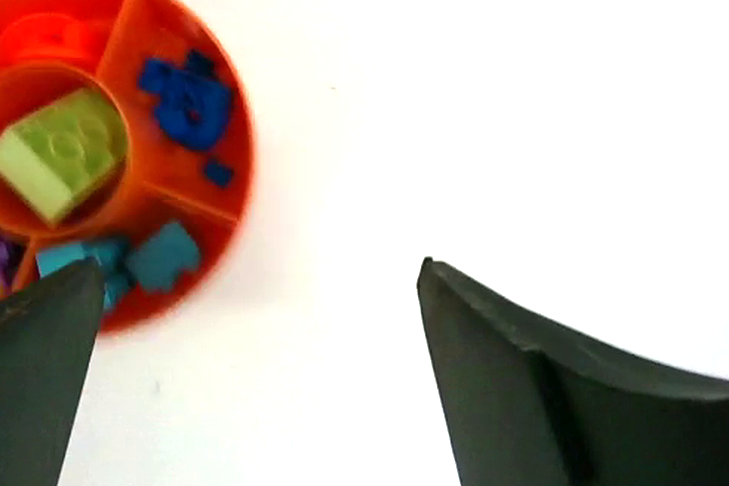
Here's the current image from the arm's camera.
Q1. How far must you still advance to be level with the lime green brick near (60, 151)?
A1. 6.6 centimeters

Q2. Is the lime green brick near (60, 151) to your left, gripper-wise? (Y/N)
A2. Y

